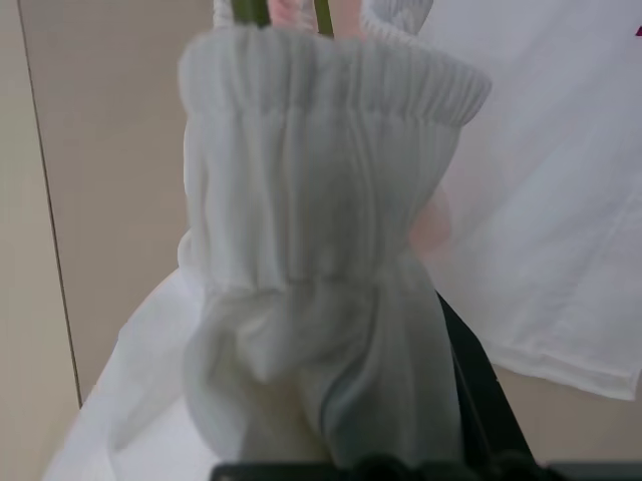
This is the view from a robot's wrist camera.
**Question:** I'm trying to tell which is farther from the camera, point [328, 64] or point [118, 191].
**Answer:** point [118, 191]

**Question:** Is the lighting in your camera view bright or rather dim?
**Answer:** Rather dim and soft

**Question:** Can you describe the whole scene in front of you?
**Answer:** A piece of white fabric with a gathered, elastic-looking band fills the middle of the view, close to the camera. Another flat white cloth is on the right, with a beige surface behind them and dark gripper parts along the bottom. A little pink and green shows at the top.

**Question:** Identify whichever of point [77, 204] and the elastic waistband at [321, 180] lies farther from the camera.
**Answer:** point [77, 204]

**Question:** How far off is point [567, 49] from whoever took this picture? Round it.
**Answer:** 16 centimetres

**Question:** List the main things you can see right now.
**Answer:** Gathered white fabric, flat white cloth, beige surface, dark gripper parts

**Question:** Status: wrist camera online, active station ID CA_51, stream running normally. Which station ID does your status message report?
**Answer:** CA_51

